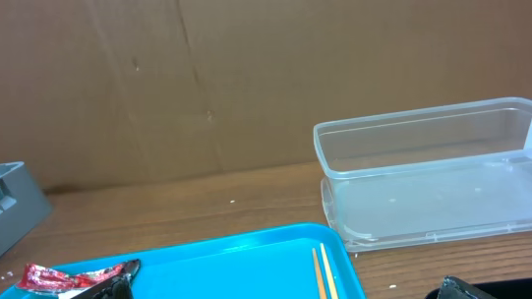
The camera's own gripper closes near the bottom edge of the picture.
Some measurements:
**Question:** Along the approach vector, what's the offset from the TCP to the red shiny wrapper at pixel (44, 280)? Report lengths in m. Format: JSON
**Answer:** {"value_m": 0.209}

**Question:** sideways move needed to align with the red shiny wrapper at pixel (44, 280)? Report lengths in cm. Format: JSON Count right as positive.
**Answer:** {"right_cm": -27.8}

